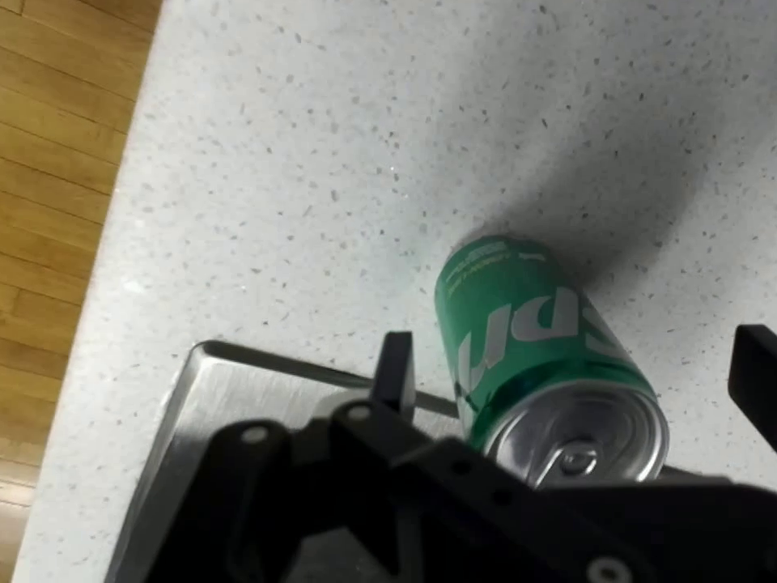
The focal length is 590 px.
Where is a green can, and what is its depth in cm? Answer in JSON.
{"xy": [562, 418], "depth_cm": 16.3}
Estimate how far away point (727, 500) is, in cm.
9.0
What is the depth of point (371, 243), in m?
0.24
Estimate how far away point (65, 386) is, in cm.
24.5
